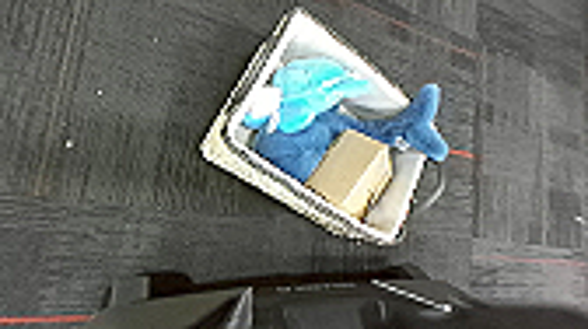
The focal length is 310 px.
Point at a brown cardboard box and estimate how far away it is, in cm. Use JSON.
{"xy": [351, 176], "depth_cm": 54.8}
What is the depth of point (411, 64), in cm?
88.7
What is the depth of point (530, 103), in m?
1.11
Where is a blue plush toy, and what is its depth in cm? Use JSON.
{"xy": [302, 127], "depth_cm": 54.9}
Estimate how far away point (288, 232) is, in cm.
69.7
